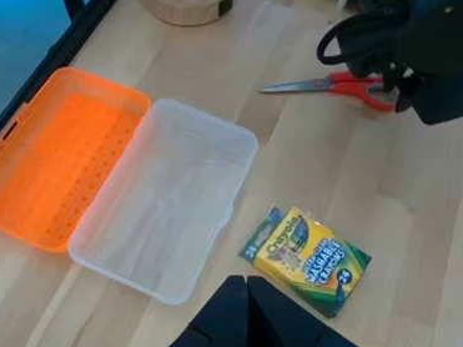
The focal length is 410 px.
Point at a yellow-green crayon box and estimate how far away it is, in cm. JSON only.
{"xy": [295, 249], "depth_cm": 41.3}
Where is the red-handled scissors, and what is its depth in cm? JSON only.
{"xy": [338, 84], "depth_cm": 53.2}
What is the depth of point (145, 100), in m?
0.499
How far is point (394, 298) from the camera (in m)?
0.426
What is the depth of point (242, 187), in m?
0.473
